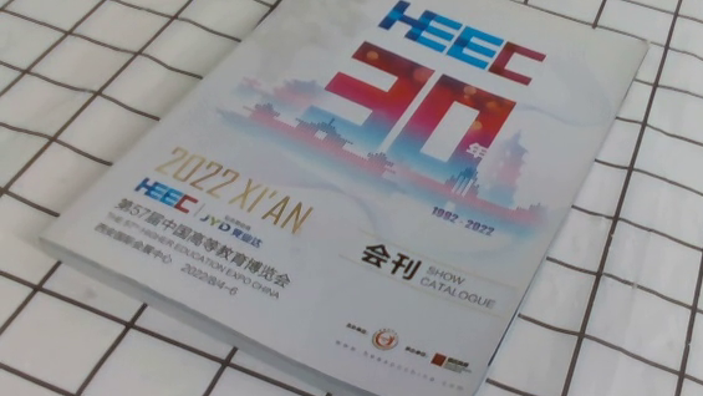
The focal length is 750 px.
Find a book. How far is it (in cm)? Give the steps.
Pixel: (361, 182)
Endpoints: (206, 78), (548, 249)
Size in pixels = sqrt((548 - 206)^2 + (249 - 78)^2) = 382 px
Real size ≈ 21.6 cm
Distance = focal length * real size / size in pixels = 750 * 21.6 / 382 = 42.4 cm
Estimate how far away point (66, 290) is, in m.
0.361
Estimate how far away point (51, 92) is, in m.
0.433
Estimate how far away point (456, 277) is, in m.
0.369
